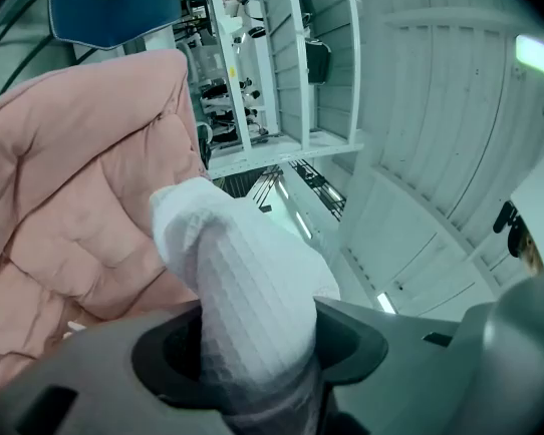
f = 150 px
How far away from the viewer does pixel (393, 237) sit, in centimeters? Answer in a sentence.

In camera coordinates, pixel (393, 237) has a depth of 187.9 centimeters.

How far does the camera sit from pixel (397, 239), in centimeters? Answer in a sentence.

The camera sees pixel (397, 239) at a depth of 180.8 centimeters.

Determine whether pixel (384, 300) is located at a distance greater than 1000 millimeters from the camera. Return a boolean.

true

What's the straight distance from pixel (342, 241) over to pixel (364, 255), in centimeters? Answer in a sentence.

Between pixel (342, 241) and pixel (364, 255), the distance is 55.5 centimeters.

